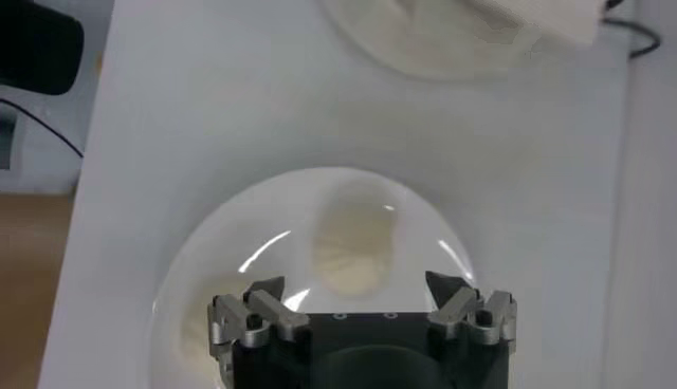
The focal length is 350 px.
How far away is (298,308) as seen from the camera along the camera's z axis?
1.081ft

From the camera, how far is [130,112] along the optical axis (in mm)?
301

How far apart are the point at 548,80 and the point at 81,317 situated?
54.6 cm

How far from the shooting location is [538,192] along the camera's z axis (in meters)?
0.412

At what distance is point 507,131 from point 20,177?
0.925m

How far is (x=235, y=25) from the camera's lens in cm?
32.8

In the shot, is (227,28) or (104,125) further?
(227,28)

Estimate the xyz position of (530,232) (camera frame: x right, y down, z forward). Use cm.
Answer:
(22.2, 3.6, 40.7)

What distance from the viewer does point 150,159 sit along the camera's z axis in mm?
304

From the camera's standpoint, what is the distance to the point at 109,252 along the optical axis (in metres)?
0.293

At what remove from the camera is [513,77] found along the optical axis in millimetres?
409

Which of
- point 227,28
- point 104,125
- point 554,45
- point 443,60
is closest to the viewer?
point 104,125

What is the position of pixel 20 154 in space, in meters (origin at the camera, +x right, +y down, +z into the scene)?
(-0.663, -0.095, 0.713)

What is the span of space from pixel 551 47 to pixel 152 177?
1.553 feet

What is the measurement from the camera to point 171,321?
0.949 feet

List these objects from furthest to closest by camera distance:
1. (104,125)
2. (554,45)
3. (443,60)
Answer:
1. (554,45)
2. (443,60)
3. (104,125)

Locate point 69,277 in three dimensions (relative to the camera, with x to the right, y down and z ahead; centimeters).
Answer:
(-22.5, 6.3, 28.5)

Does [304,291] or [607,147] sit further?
[607,147]

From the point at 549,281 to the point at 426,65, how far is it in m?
0.291

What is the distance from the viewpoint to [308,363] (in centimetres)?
13.9

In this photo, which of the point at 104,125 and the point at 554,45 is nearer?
the point at 104,125

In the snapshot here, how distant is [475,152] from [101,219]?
1.229 feet
